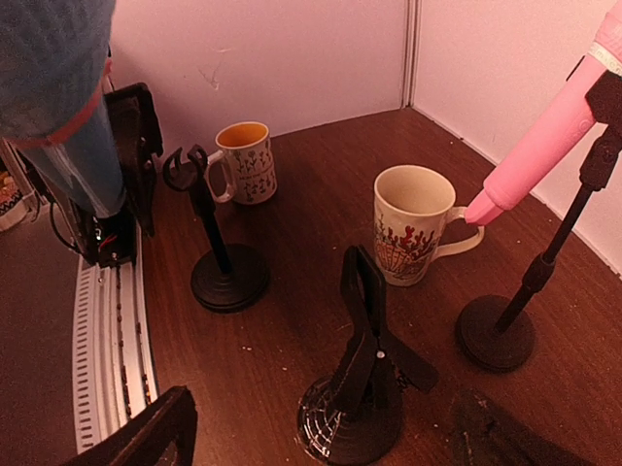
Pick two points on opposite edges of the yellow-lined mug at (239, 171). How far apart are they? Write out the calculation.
Physical size ≈ 13.7 cm
Edges: (233, 124), (244, 203)
Size in pixels = √((244 - 233)² + (203 - 124)²) = 80 px
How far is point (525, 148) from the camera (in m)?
0.198
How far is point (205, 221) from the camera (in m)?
0.360
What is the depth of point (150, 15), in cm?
49.5
